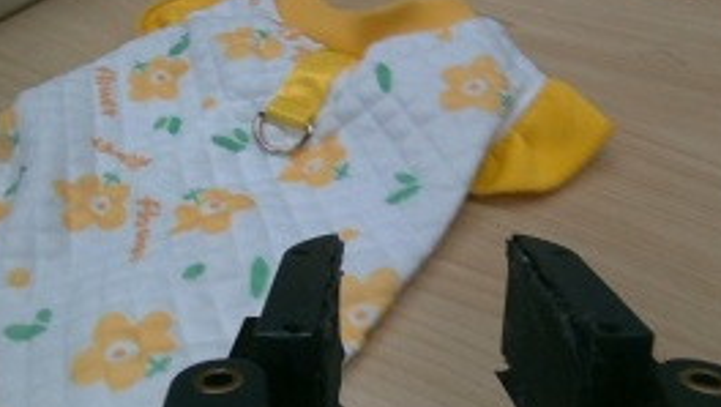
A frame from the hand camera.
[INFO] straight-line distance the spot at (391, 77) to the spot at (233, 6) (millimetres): 105
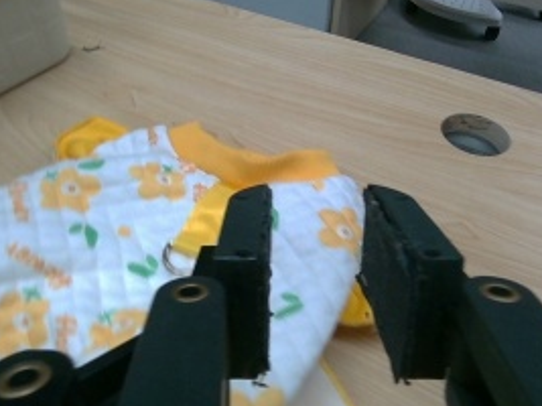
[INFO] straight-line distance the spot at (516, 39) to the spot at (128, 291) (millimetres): 1760
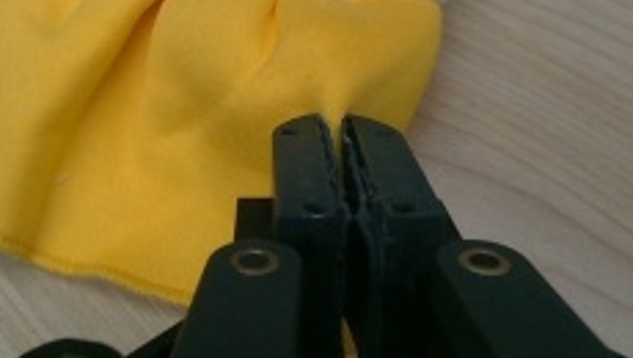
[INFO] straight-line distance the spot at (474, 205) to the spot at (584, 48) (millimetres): 47
